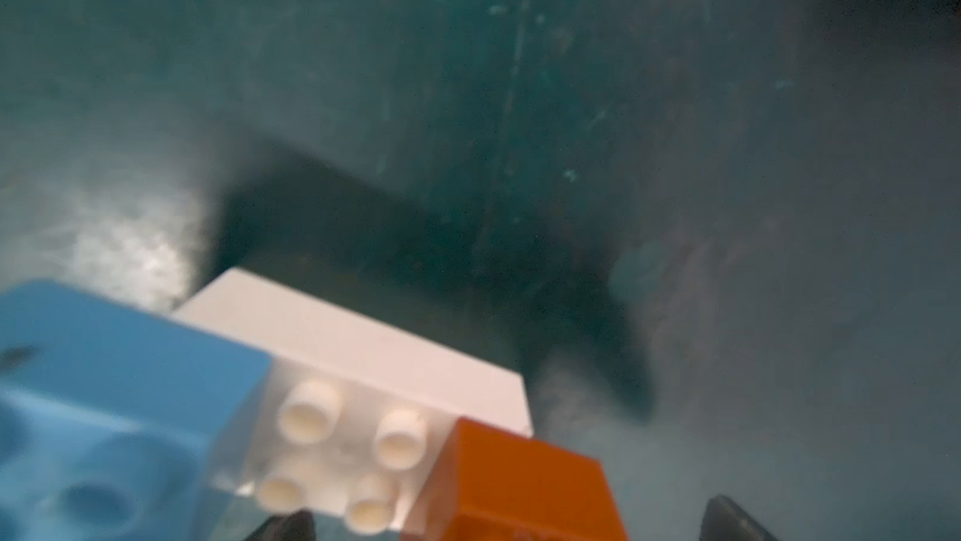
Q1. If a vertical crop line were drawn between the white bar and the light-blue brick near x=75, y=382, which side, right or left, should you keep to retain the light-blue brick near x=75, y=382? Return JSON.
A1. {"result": "left"}

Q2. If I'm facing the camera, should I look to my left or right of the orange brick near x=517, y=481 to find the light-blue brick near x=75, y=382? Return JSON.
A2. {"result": "right"}

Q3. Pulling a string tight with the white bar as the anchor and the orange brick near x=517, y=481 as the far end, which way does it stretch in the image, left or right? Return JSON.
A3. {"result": "right"}

